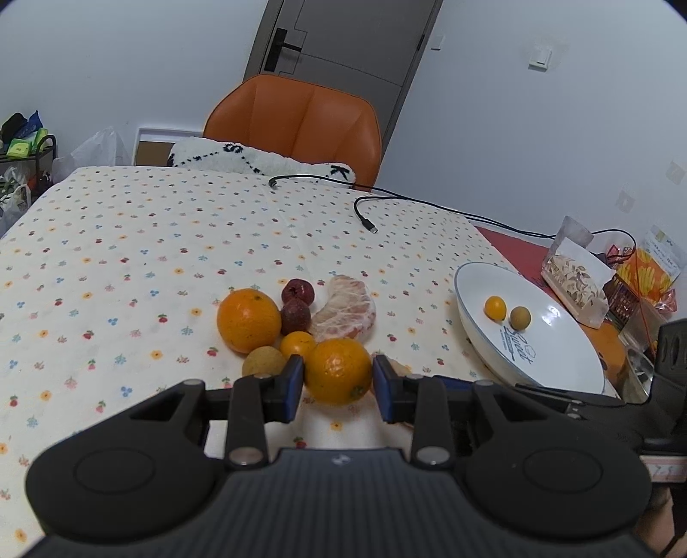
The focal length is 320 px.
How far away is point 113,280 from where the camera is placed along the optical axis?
0.205 m

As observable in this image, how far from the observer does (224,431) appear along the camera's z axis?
6.00 inches

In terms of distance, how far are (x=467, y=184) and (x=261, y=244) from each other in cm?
115.6

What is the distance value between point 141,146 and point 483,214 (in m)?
1.571

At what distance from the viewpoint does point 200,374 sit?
6.90 inches

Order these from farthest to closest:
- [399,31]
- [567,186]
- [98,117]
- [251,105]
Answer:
[399,31] > [98,117] > [567,186] > [251,105]

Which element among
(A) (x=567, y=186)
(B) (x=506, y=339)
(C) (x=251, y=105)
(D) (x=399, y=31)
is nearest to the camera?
(B) (x=506, y=339)

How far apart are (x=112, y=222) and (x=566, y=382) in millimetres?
504

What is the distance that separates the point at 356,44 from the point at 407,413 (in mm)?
1783

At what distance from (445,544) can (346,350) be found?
11.0 cm

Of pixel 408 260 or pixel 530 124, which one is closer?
pixel 408 260

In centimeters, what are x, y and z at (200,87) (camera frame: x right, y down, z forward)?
(-68.9, -98.0, 123.3)

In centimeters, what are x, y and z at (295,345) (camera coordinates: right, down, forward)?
(-2.8, 3.6, 19.3)

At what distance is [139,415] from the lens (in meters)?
0.071

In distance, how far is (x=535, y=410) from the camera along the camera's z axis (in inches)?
2.86

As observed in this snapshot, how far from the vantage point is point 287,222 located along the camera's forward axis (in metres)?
0.365

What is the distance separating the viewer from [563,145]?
0.791 meters

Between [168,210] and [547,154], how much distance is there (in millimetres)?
1113

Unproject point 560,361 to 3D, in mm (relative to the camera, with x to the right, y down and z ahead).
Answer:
(253, 85, 297)

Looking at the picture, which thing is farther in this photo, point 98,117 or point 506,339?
point 98,117

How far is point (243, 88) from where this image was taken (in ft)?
2.361

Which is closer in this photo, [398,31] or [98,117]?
[98,117]

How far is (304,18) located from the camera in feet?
3.762
